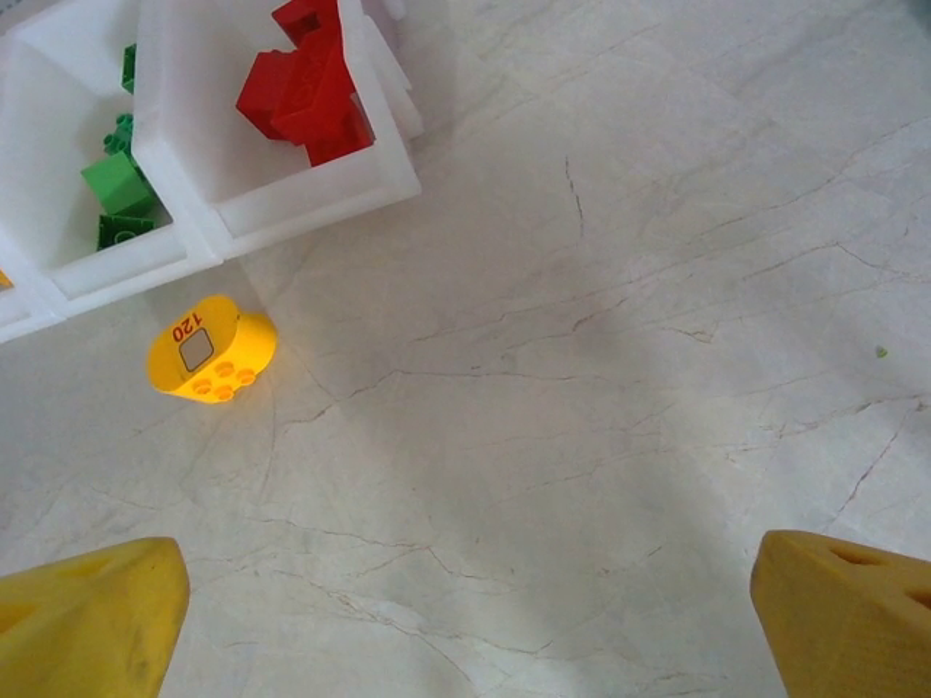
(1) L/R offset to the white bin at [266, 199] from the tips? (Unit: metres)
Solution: Left: 0.099 m
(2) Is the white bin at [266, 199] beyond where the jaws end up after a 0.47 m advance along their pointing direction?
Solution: No
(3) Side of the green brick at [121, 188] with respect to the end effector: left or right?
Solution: Left
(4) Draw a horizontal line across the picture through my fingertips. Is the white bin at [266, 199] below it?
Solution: No
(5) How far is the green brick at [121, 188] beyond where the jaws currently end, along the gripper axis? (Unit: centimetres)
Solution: 29.1 cm
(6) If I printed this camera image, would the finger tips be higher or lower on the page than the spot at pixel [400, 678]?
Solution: Higher
